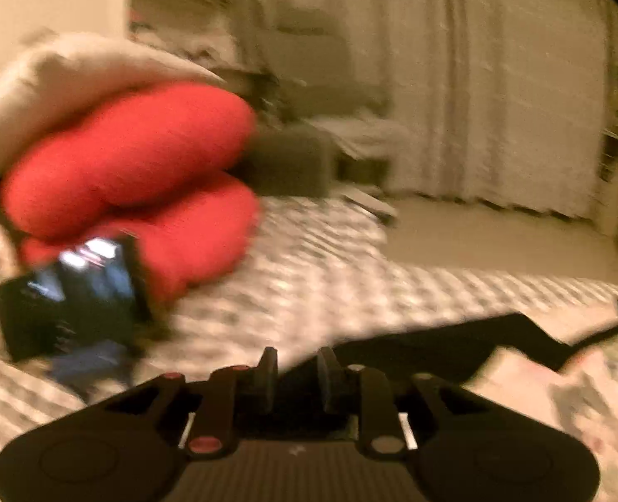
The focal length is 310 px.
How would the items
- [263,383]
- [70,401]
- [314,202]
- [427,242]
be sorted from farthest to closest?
[427,242] > [314,202] > [70,401] > [263,383]

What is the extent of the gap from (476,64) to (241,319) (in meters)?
1.783

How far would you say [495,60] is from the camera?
1.263m

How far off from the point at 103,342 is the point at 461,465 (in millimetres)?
241

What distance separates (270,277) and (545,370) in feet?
1.006

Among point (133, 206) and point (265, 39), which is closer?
point (133, 206)

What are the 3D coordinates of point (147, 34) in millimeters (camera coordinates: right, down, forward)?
(-581, -831, 837)

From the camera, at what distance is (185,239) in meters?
0.312

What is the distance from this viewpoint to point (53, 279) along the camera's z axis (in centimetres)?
18.2

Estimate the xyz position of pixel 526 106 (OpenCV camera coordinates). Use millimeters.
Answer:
(1256, -868, 1335)

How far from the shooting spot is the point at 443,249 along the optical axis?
1.250 metres

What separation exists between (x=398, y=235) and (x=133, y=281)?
4.123ft

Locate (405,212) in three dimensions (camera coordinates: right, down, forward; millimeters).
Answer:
(499, -203, 1563)

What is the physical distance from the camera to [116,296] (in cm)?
20.0

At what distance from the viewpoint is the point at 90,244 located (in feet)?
0.637

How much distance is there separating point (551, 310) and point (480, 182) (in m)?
1.600

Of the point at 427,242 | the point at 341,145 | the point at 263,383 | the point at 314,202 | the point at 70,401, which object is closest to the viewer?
the point at 263,383

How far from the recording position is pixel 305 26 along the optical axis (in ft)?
4.292

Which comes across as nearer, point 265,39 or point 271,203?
point 271,203

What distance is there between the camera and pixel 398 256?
1.196 metres

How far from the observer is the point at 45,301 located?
17.8 cm

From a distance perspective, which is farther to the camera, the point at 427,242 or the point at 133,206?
the point at 427,242

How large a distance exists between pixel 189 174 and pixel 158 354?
19.1 cm
